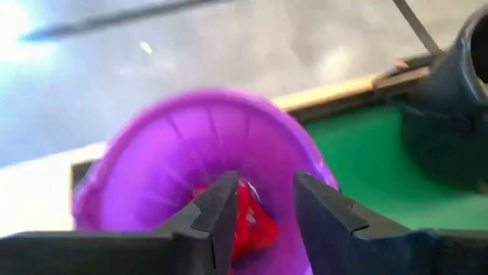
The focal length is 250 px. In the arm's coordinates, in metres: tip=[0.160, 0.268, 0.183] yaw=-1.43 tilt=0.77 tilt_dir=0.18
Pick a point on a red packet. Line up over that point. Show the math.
Red packet: at (252, 221)
Going straight down, the gripper lands at: (262, 219)
Gap right in the image ≈ -0.010 m
Gap up in the image ≈ -0.002 m
Image right, in the arm's axes = (cos(yaw), sin(yaw)) = (cos(-1.43), sin(-1.43)) = (0.140, -0.990)
Image up, in the arm's axes = (-sin(yaw), cos(yaw)) = (0.990, 0.140)
Move = gap right × image right + gap up × image up = -0.010 × (0.140, -0.990) + (-0.002) × (0.990, 0.140) = (-0.003, 0.010) m
Goal = tip + move = (0.160, 0.268) + (-0.003, 0.010) = (0.157, 0.278) m
Distance to move = √((-0.003)² + 0.010²) = 0.010 m
Lined up before the move (within 0.02 m)? 0.010 < 0.02, so yes
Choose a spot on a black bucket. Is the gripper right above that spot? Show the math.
Black bucket: at (457, 99)
Going straight down, the gripper lands at: (262, 219)
Gap right in the image ≈ 0.163 m
Gap up in the image ≈ 0.085 m
Image right, in the arm's axes = (cos(yaw), sin(yaw)) = (cos(-1.43), sin(-1.43)) = (0.140, -0.990)
Image up, in the arm's axes = (-sin(yaw), cos(yaw)) = (0.990, 0.140)
Move = gap right × image right + gap up × image up = 0.163 × (0.140, -0.990) + 0.085 × (0.990, 0.140) = (0.107, -0.149) m
Goal = tip + move = (0.160, 0.268) + (0.107, -0.149) = (0.267, 0.119) m
Distance to move = √(0.107² + (-0.149)²) = 0.183 m
Lined up (within 0.02 m)? 0.183 ≥ 0.02, so no
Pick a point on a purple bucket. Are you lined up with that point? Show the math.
Purple bucket: at (191, 153)
Going straight down, the gripper lands at: (262, 219)
Gap right in the image ≈ -0.069 m
Gap up in the image ≈ 0.061 m
Image right, in the arm's axes = (cos(yaw), sin(yaw)) = (cos(-1.43), sin(-1.43)) = (0.140, -0.990)
Image up, in the arm's axes = (-sin(yaw), cos(yaw)) = (0.990, 0.140)
Move = gap right × image right + gap up × image up = -0.069 × (0.140, -0.990) + 0.061 × (0.990, 0.140) = (0.051, 0.077) m
Goal = tip + move = (0.160, 0.268) + (0.051, 0.077) = (0.211, 0.345) m
Distance to move = √(0.051² + 0.077²) = 0.092 m
Lined up (within 0.02 m)? 0.092 ≥ 0.02, so no
